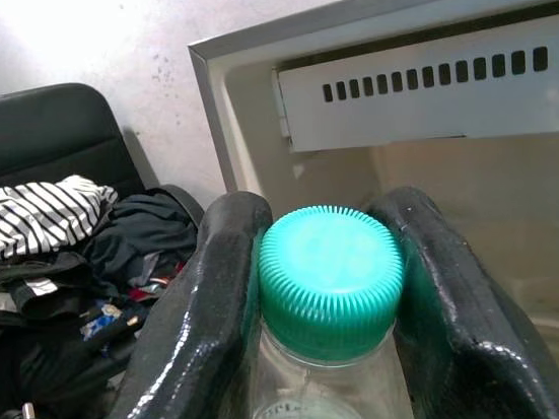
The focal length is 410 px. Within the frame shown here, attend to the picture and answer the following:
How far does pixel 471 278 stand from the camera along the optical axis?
6.4 cm

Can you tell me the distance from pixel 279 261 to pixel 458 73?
34.6cm

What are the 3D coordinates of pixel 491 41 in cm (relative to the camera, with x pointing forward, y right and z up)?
(32.5, 17.8, 14.1)

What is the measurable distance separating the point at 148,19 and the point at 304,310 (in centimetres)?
102.8

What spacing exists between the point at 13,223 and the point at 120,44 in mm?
500

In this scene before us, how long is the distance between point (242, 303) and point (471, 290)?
35 mm

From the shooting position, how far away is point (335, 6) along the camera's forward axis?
0.335m

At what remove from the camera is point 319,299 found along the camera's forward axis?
7.1 centimetres

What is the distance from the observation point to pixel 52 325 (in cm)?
86.8

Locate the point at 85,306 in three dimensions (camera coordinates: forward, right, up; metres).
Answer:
(0.897, -0.417, -0.210)

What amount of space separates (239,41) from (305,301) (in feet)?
1.249

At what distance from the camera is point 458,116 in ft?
1.209

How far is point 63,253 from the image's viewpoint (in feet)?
3.022

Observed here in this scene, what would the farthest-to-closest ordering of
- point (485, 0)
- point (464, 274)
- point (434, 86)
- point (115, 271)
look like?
point (115, 271) > point (434, 86) > point (485, 0) > point (464, 274)

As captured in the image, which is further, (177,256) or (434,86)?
(177,256)

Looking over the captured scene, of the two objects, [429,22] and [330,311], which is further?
[429,22]

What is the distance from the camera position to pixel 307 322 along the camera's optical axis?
0.073 m

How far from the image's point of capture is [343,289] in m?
0.072

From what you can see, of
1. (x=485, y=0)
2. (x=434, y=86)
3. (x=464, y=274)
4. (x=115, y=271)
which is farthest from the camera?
(x=115, y=271)

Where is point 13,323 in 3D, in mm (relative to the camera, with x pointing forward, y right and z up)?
(818, -518, -221)

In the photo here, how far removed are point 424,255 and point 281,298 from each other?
0.026 meters

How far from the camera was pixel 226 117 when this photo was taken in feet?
1.387

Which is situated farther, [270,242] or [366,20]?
[366,20]
